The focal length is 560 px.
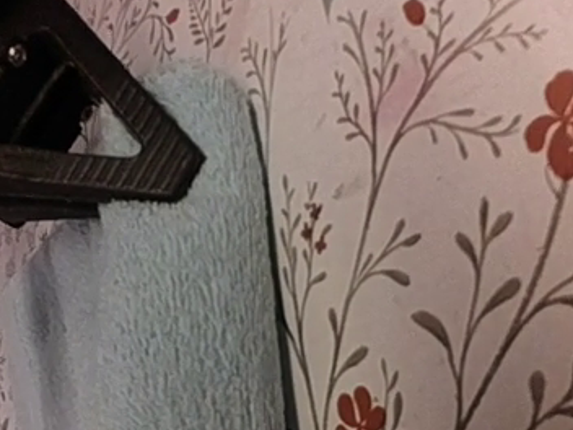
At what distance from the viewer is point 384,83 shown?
124mm

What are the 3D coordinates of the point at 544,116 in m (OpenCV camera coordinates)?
(0.046, -0.018, 0.092)

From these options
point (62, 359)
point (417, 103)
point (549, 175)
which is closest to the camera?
point (549, 175)

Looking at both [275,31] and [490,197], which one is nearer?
[490,197]

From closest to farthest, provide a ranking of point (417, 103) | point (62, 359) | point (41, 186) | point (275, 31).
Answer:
point (417, 103), point (41, 186), point (275, 31), point (62, 359)

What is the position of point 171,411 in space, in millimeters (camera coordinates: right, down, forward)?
(-25, 43, 114)

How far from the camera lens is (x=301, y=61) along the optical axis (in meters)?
0.149

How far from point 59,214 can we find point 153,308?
5.7cm

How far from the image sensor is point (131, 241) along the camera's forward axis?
5.24 inches

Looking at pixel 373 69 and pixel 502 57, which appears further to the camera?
pixel 373 69

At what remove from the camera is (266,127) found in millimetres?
157

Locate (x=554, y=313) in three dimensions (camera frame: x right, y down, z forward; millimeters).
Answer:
(45, 16, 85)

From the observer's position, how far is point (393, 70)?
123 mm

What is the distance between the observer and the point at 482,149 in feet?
0.335

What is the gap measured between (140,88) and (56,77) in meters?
0.034

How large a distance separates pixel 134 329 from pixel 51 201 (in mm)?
54

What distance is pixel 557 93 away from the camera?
0.091 m

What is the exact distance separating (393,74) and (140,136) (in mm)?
65

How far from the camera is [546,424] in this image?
0.082 m

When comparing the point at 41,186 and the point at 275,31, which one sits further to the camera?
the point at 275,31

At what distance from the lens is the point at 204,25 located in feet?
0.646

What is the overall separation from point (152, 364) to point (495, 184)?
8.2 cm
